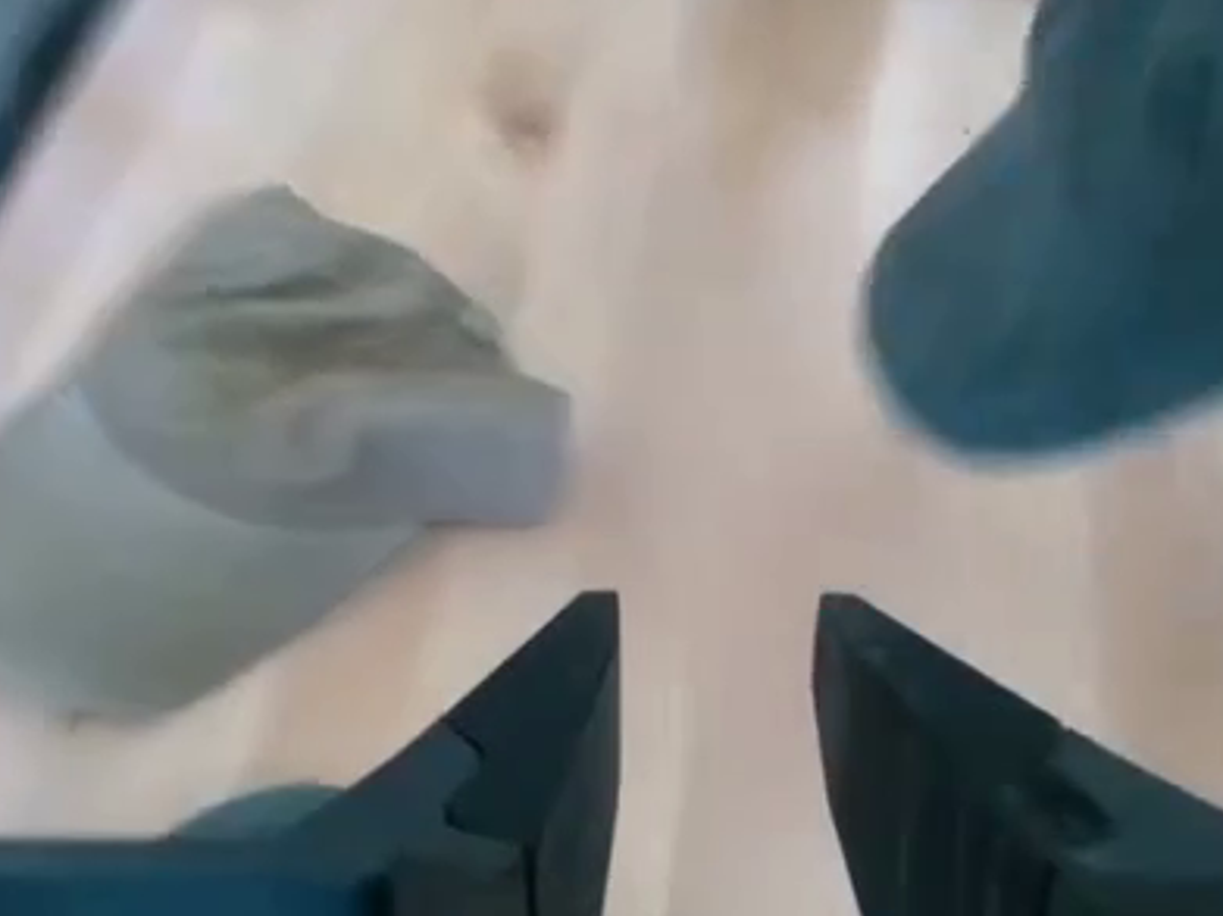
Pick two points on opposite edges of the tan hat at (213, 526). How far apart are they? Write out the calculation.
Real span ≈ 19.6 cm
Edges: (45, 695), (452, 289)
Apparent span = √((452 - 45)² + (695 - 289)²) = 575 px
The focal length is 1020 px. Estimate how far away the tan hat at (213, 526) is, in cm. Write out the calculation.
Depth = focal length × real span / apparent span = 1020 × 19.6 / 575 = 34.8 cm
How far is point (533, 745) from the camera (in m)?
0.072
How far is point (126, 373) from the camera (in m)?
0.341
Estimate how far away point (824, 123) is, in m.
0.471
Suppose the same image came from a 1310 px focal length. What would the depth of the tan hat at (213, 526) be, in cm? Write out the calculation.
Depth = focal length × real span / apparent span = 1310 × 19.6 / 575 = 44.7 cm
